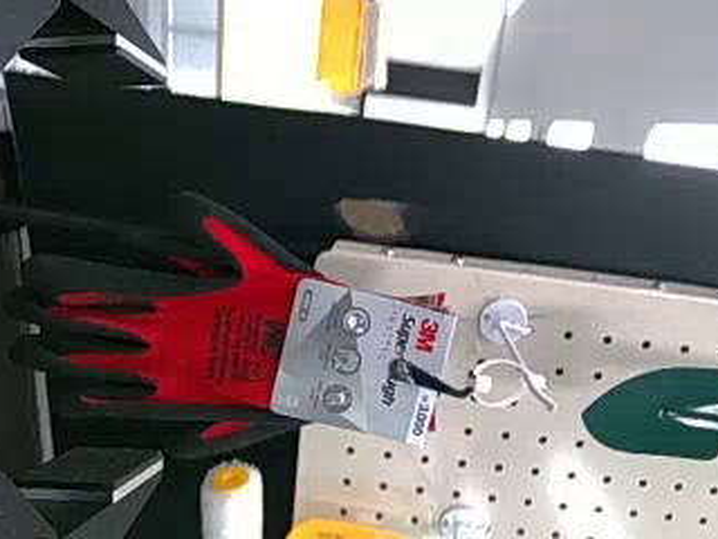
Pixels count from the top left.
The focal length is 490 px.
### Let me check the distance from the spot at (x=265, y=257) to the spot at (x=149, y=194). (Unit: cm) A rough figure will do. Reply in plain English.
Measured in 3D, the distance from the spot at (x=265, y=257) to the spot at (x=149, y=194) is 19 centimetres.

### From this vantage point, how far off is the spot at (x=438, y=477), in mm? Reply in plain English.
The spot at (x=438, y=477) appears at a camera distance of 378 millimetres.

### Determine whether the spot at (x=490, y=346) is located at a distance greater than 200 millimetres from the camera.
yes

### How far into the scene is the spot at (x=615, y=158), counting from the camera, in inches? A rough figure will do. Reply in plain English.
The spot at (x=615, y=158) has a depth from the camera of 14 inches.

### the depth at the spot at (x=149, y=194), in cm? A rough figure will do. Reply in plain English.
The depth of the spot at (x=149, y=194) is 40 centimetres.

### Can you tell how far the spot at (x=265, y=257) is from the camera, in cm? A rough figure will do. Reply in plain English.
Seen from the camera, the spot at (x=265, y=257) lies at a depth of 26 centimetres.

